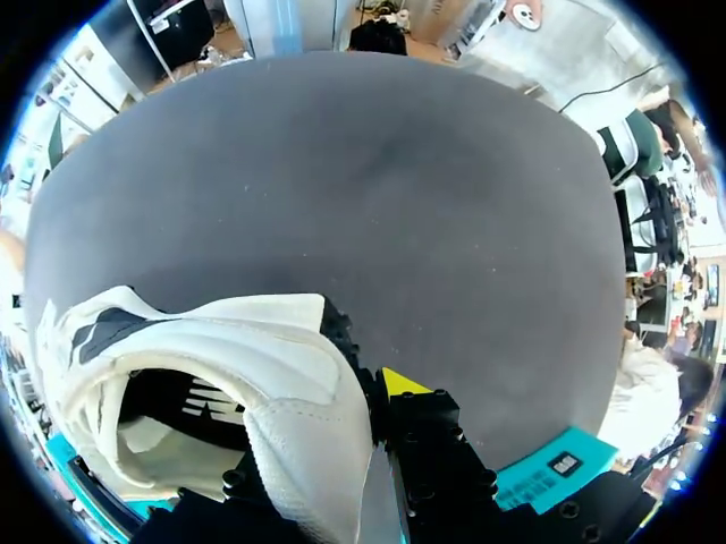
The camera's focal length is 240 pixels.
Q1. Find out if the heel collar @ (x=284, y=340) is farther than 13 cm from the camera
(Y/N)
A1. N

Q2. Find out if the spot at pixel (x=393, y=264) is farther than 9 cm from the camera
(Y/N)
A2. Y

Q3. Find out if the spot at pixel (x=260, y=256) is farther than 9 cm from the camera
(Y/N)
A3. Y

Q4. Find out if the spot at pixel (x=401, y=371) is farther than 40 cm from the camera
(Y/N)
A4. N

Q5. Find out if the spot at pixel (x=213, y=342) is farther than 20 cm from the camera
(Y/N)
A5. N

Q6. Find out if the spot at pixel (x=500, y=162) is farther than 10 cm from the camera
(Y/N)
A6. Y

